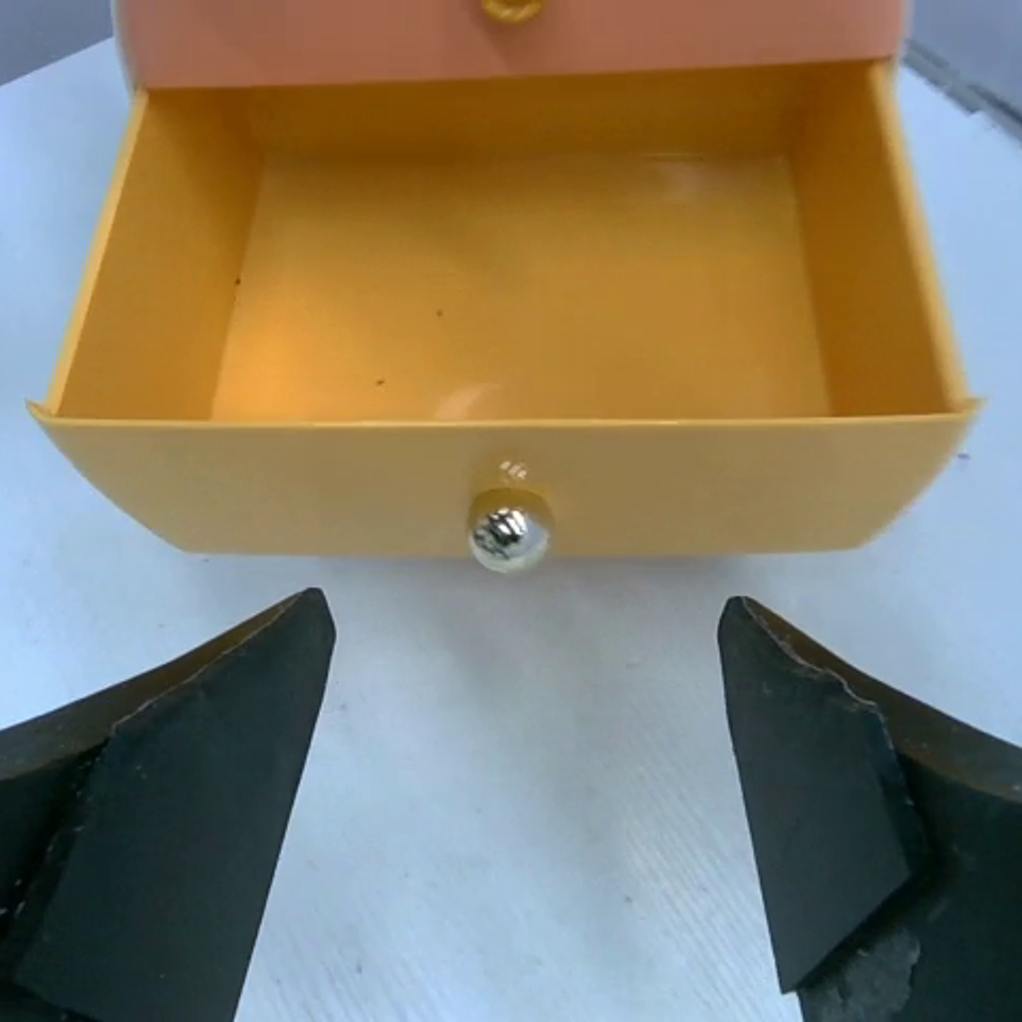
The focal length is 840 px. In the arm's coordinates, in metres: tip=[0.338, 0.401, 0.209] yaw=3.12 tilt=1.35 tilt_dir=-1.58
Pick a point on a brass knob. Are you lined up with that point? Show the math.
Brass knob: at (507, 522)
Going straight down, the gripper lands at: (547, 786)
Error right in the picture ≈ -0.007 m
Error up in the picture ≈ 0.043 m
Picture right, in the arm's axes = (cos(yaw), sin(yaw)) = (cos(3.12), sin(3.12)) = (-1.000, 0.022)
Picture up, in the arm's axes = (-sin(yaw), cos(yaw)) = (-0.022, -1.000)
Move = error right · picture right + error up · picture up = -0.007 · (-1.000, 0.022) + 0.043 · (-0.022, -1.000) = (0.006, -0.043) m
New position = tip + move = (0.338, 0.401) + (0.006, -0.043) = (0.344, 0.358) m
Length of the move = √(0.006² + (-0.043)²) = 0.043 m
Lined up (within 0.02 m)? 0.043 ≥ 0.02, so no
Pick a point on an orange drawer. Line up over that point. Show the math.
Orange drawer: at (182, 43)
Going straight down, the gripper lands at: (547, 786)
Error right in the picture ≈ -0.096 m
Error up in the picture ≈ 0.161 m
Picture right, in the arm's axes = (cos(yaw), sin(yaw)) = (cos(3.12), sin(3.12)) = (-1.000, 0.022)
Picture up, in the arm's axes = (-sin(yaw), cos(yaw)) = (-0.022, -1.000)
Move = error right · picture right + error up · picture up = -0.096 · (-1.000, 0.022) + 0.161 · (-0.022, -1.000) = (0.092, -0.163) m
New position = tip + move = (0.338, 0.401) + (0.092, -0.163) = (0.430, 0.238) m
Length of the move = √(0.092² + (-0.163)²) = 0.187 m
Lined up already (within 0.02 m)? 0.187 ≥ 0.02, so no
